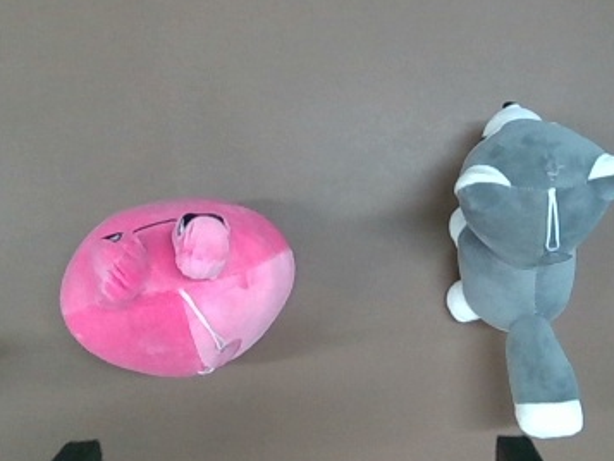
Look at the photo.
I need to know which is nearer the camera, the surface at column 98, row 196 or the surface at column 532, row 219.
surface at column 532, row 219
Determine the distance from the surface at column 532, row 219 to the surface at column 521, row 226. (in meters)
0.010
Report the depth value at the surface at column 570, row 386. (in meters)
0.525
Please report the distance between the lens and the surface at column 521, row 226. (in meters)
0.495
